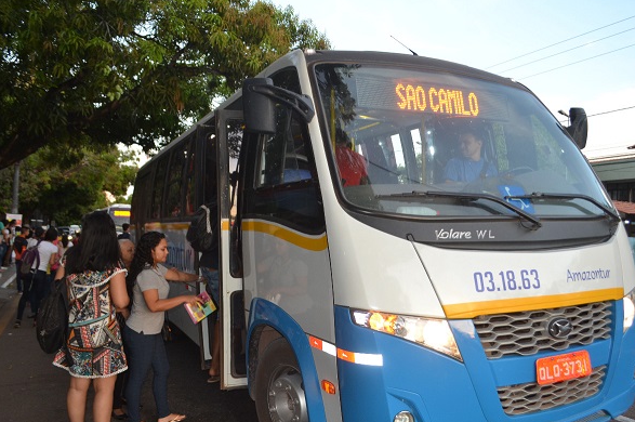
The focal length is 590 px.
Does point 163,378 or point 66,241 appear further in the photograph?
point 66,241

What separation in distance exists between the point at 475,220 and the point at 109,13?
25.2ft

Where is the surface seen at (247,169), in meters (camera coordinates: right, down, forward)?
(-0.55, -0.33, 4.63)

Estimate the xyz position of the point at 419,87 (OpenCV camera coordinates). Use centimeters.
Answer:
(68, -83, 396)

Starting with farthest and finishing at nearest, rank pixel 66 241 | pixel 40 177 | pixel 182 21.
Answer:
pixel 40 177, pixel 66 241, pixel 182 21

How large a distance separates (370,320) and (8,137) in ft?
39.7

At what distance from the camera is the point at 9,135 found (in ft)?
41.8

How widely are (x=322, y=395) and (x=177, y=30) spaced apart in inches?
324

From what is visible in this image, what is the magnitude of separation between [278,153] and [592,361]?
2381 mm

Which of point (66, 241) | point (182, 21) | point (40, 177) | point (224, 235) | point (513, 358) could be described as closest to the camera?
point (513, 358)

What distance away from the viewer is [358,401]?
3029 mm

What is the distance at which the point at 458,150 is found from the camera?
3.80 meters

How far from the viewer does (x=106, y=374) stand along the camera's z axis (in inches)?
160

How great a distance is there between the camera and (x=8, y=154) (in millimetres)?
12467

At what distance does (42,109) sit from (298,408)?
26.6 feet

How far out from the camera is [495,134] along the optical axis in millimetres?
4055

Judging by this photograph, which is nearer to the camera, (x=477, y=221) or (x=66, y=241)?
(x=477, y=221)

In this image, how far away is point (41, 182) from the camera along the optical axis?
1486 inches

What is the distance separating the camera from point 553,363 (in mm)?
3236

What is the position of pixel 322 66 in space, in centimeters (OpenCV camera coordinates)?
(4, -94, 385)

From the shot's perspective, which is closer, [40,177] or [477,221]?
[477,221]

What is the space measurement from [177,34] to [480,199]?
8117 mm

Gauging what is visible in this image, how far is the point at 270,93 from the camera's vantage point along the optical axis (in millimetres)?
3594
